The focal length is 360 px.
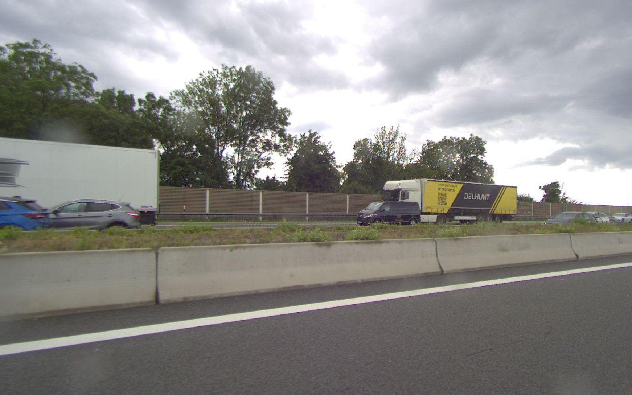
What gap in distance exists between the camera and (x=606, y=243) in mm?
12266

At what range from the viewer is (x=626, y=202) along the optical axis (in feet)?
234

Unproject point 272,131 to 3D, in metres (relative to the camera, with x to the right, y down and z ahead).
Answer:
(-5.05, -7.45, 42.20)

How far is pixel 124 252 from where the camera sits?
5403mm

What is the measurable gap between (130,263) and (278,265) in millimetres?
2358

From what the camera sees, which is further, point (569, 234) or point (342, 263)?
point (569, 234)

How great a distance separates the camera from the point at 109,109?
34004 millimetres

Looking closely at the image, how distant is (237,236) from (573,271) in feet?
26.5

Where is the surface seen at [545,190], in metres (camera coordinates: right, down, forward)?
(43.68, -1.30, 66.17)

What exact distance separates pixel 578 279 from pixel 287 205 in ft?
98.8

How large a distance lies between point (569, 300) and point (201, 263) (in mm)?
6107

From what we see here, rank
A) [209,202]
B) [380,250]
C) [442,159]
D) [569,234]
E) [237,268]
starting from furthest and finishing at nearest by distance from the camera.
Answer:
[442,159] > [209,202] > [569,234] > [380,250] > [237,268]

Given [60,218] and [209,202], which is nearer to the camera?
[60,218]

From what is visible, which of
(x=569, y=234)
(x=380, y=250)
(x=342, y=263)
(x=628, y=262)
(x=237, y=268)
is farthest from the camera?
(x=569, y=234)

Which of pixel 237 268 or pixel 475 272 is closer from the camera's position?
pixel 237 268

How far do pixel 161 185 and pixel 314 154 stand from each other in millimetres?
28423

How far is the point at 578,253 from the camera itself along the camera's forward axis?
11.1m

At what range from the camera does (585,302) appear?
563 centimetres

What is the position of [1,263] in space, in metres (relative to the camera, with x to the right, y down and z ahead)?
(-4.03, 0.81, 4.76)

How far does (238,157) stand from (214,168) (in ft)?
21.6

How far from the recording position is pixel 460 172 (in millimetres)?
53997

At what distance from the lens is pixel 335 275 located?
6918mm

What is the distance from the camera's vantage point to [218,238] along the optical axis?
763cm
